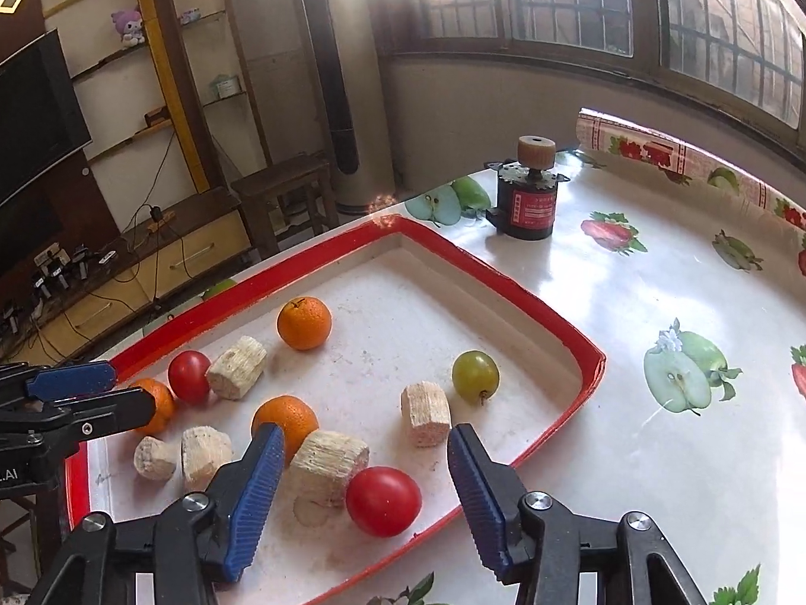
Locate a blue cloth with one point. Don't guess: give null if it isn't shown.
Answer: null
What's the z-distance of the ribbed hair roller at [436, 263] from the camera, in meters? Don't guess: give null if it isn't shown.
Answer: null
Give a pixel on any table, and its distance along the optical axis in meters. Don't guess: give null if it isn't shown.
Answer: [620, 296], 0.236 m
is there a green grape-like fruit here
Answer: yes
